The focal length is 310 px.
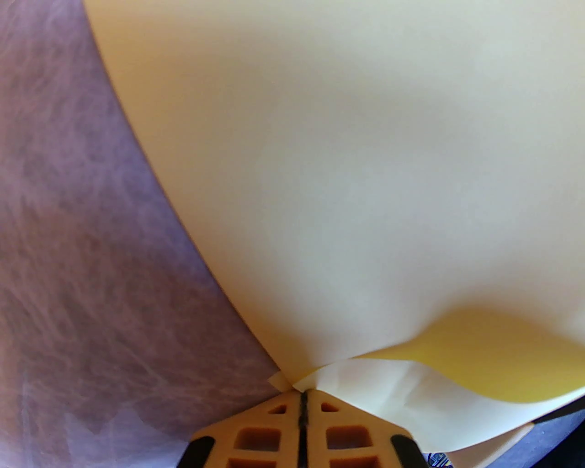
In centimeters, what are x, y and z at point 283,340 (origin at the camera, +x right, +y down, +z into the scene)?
(-0.2, 2.3, 7.2)

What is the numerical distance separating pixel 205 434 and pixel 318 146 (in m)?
0.069

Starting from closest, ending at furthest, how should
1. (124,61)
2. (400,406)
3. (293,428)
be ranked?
1. (124,61)
2. (293,428)
3. (400,406)

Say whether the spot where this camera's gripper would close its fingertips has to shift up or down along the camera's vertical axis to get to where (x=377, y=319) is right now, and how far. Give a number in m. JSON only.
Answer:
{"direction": "up", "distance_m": 0.027}

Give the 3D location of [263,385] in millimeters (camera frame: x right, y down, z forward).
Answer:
(-8, 39, 79)

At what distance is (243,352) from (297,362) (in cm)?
1.6

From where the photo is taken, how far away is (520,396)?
0.214ft

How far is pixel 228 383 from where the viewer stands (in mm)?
71

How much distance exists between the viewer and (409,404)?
3.36 inches

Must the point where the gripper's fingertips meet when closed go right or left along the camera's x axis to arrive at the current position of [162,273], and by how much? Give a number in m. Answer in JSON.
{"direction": "left", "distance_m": 0.018}

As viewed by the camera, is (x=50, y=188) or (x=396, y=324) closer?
(x=50, y=188)

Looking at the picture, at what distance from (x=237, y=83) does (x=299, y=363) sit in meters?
0.068

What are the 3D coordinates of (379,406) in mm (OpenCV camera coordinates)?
(29, 54, 89)

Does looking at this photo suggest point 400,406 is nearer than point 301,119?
No

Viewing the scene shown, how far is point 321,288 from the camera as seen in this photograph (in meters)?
0.065

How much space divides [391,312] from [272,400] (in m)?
0.042

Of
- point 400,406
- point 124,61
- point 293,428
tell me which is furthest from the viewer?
point 400,406

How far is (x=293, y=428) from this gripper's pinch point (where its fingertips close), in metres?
0.026

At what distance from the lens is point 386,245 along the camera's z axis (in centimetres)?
6.3

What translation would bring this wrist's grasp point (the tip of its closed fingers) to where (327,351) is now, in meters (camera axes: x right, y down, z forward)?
(0.014, -0.018, -0.015)

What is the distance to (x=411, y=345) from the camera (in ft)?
0.253

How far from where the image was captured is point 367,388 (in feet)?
0.282

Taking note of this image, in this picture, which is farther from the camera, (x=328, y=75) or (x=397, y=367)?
(x=397, y=367)

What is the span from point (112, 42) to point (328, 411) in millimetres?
95

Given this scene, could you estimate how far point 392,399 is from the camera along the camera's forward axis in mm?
87

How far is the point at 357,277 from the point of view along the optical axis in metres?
0.066
